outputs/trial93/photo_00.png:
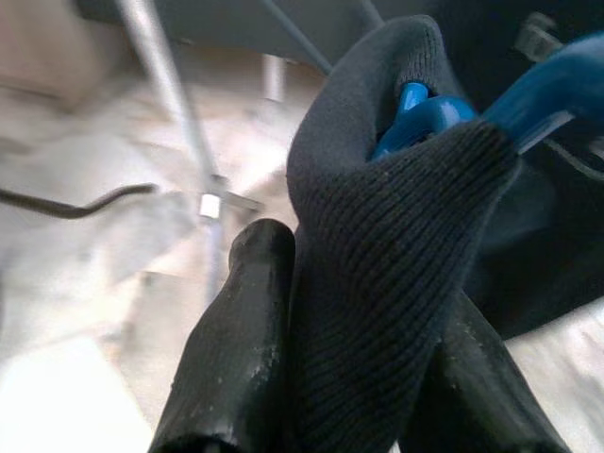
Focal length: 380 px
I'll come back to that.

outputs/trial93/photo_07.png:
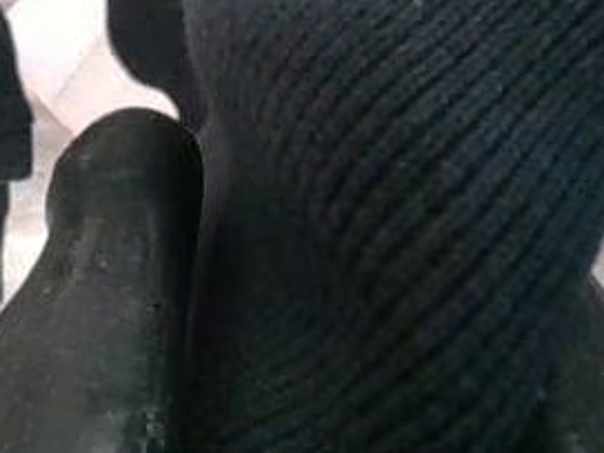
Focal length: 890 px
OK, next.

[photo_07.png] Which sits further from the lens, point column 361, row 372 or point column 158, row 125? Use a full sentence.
Given point column 158, row 125 and point column 361, row 372, the farther one from the lens is point column 158, row 125.
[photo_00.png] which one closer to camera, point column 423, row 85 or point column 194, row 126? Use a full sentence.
Comparing how far point column 423, row 85 and point column 194, row 126 are from the camera, the nearer is point column 423, row 85.
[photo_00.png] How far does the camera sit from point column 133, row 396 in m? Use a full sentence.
The camera is separated from point column 133, row 396 by 0.665 m.
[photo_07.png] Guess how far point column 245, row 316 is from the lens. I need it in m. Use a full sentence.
The camera sees point column 245, row 316 at a depth of 0.067 m.
